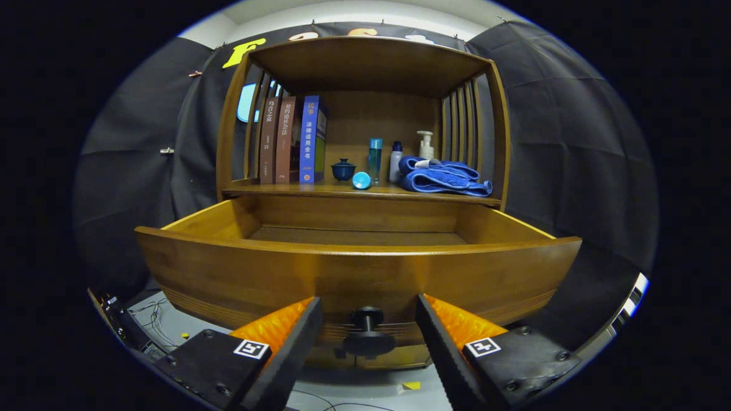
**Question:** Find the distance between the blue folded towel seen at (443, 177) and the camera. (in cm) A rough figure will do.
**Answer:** 36 centimetres.

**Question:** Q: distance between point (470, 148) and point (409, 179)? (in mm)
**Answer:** 228 millimetres.

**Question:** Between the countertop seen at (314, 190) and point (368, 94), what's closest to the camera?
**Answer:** The countertop seen at (314, 190).

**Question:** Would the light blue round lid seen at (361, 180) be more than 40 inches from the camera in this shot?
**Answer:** No.

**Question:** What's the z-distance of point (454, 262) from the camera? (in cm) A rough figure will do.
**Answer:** 14 centimetres.

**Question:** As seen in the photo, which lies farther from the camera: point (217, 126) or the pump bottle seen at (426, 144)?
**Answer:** Point (217, 126).

